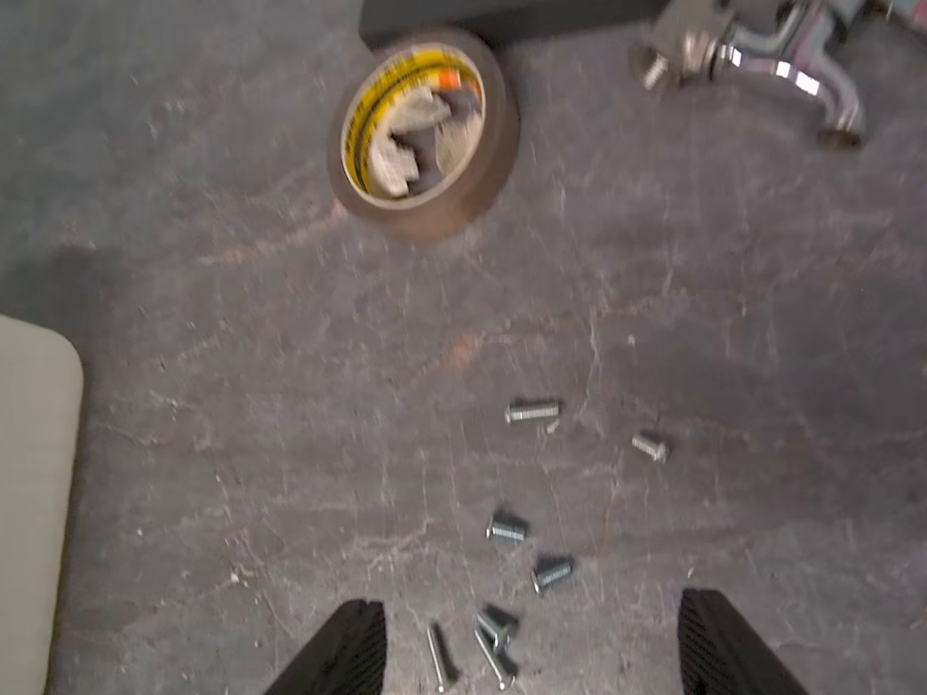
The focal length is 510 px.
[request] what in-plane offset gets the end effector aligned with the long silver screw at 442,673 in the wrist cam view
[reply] left: 37 mm; down: 120 mm
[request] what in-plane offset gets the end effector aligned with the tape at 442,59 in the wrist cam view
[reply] left: 48 mm; up: 92 mm
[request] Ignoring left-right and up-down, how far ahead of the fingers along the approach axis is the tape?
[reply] 233 mm
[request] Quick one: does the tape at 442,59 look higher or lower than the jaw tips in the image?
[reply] higher
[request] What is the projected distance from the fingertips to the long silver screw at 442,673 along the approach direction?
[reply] 70 mm
